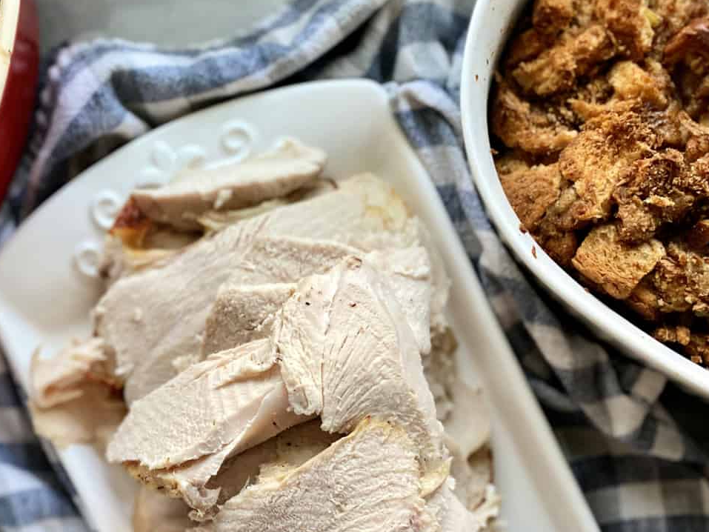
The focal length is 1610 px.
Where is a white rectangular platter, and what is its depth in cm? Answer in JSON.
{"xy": [525, 448], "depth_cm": 71.8}
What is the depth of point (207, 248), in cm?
69.5
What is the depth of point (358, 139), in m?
0.725
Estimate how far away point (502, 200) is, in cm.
63.5
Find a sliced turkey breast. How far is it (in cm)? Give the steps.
Pixel: (208, 263)
Edges: (106, 346), (388, 187)
Size in the image = √((388 − 106)² + (346 − 187)²) = 324 px
Actual size ≈ 14.0 cm
Distance = focal length × actual size / size in the image = 1610 × 14.0 / 324 = 69.6 cm
